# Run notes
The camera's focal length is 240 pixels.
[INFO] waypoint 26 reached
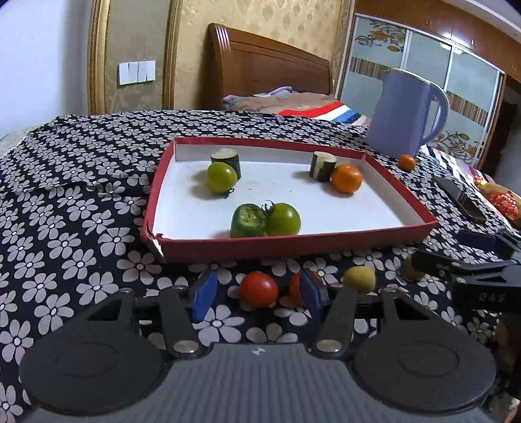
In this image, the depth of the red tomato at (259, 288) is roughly 0.16m.
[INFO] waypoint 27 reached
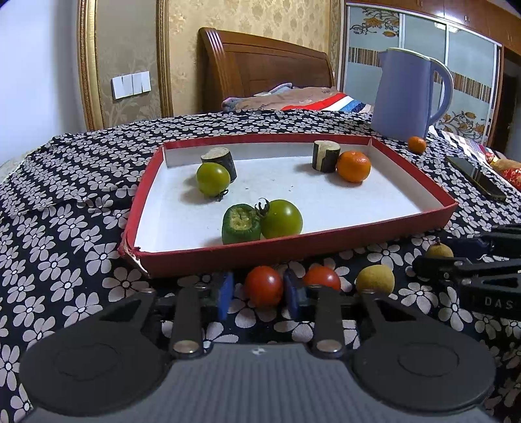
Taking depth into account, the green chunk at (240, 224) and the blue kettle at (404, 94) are 0.53m apart.
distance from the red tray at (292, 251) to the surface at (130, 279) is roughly 0.12m
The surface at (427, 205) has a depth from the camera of 0.25m.
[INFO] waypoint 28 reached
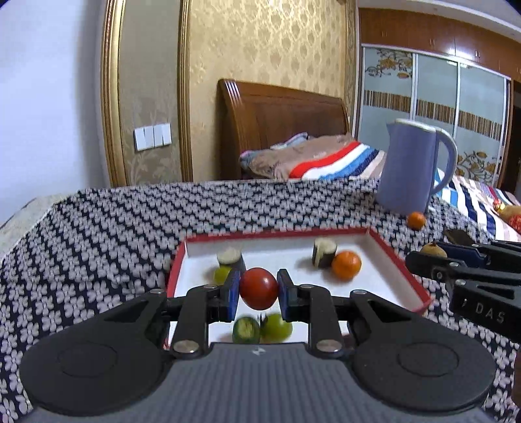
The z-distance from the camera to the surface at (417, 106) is 2.58m.
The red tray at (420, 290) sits 0.27m from the camera.
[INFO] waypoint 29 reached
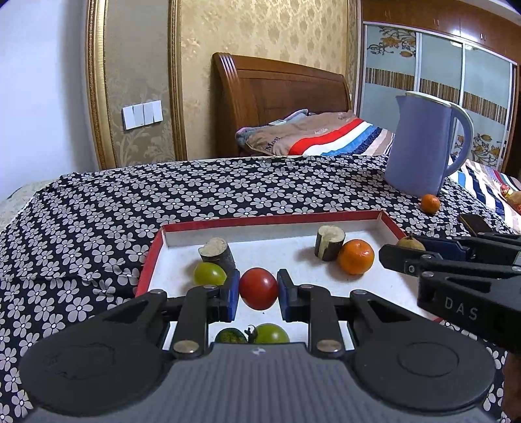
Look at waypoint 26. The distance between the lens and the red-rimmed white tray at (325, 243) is 0.21m.
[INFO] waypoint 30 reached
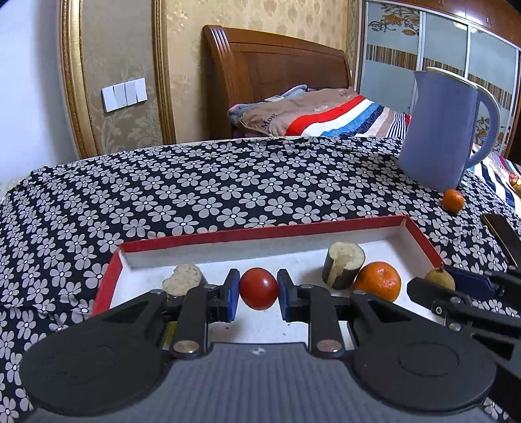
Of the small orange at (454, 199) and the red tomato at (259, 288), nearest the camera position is the red tomato.
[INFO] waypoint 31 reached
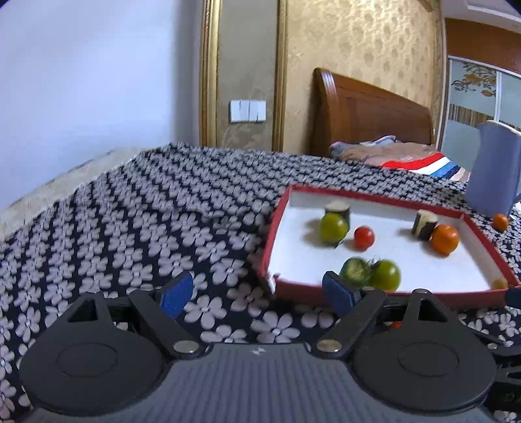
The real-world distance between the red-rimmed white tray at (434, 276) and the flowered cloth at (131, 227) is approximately 0.39m.
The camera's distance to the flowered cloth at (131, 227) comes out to 0.30m.
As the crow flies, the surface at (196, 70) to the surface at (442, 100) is 2.93m.
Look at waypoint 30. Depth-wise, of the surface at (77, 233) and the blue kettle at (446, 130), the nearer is the surface at (77, 233).
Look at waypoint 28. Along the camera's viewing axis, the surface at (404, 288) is 0.30m out.
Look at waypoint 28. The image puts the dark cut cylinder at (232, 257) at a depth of 0.32m.
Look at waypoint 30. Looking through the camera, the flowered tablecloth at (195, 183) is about 0.37m away.
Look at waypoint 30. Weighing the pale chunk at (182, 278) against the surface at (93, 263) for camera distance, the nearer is the pale chunk at (182, 278).
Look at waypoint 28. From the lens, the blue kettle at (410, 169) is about 0.50m away.
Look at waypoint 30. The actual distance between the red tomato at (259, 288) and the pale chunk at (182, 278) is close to 0.08m.
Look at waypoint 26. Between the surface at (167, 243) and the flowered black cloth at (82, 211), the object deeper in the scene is the flowered black cloth at (82, 211).
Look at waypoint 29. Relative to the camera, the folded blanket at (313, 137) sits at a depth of 1.17m.
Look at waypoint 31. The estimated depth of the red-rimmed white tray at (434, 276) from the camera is 0.23m.
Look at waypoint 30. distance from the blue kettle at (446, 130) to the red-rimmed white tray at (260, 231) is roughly 0.40m
